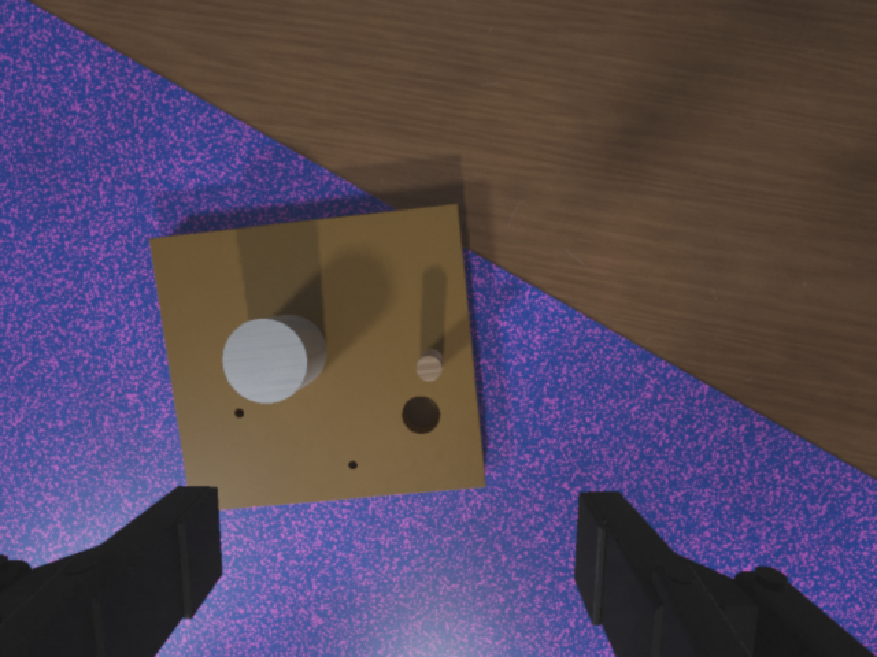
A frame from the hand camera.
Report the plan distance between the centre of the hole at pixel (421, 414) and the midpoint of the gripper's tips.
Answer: 4 millimeters
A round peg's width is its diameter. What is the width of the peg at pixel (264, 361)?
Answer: 32 millimeters
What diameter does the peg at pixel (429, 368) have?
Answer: 10 millimeters
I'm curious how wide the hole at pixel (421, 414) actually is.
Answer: 17 millimeters
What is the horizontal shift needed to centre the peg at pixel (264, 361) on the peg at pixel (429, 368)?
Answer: 61 millimeters
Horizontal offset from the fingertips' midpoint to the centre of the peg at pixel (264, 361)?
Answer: 66 millimeters
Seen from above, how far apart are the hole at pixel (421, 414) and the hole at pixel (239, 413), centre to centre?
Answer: 80 millimeters
